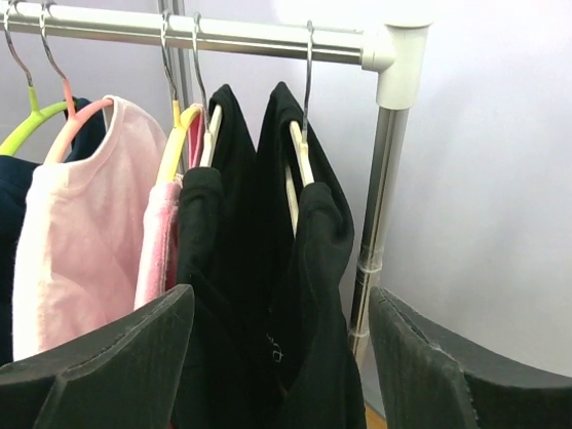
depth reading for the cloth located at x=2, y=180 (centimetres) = 26.5
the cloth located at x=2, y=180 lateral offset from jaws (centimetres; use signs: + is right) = -19.1
